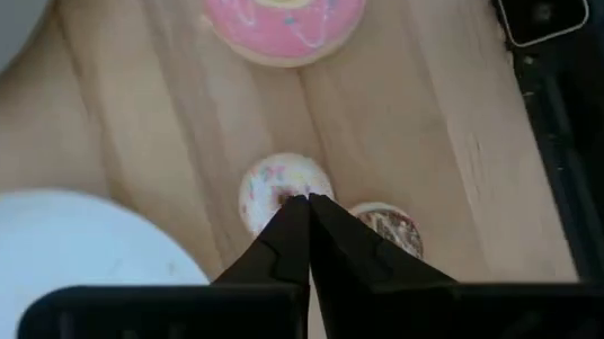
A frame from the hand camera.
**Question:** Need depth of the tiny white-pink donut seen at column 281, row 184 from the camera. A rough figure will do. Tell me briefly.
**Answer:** The depth is 183 millimeters.

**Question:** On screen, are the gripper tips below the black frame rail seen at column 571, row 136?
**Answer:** Yes.

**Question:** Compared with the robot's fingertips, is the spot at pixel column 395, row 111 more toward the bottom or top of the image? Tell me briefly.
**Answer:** The spot at pixel column 395, row 111 is closer to the top edge than the robot's fingertips.

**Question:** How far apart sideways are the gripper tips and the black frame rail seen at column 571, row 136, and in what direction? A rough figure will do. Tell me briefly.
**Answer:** It comes to 151 millimeters to the right.

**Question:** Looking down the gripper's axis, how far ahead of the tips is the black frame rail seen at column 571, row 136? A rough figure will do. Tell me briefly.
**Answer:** Close to 86 millimeters.

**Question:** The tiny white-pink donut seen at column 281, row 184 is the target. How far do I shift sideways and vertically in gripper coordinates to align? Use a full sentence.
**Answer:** It's 5 millimeters to the left and 28 millimeters down in the gripper's frame.

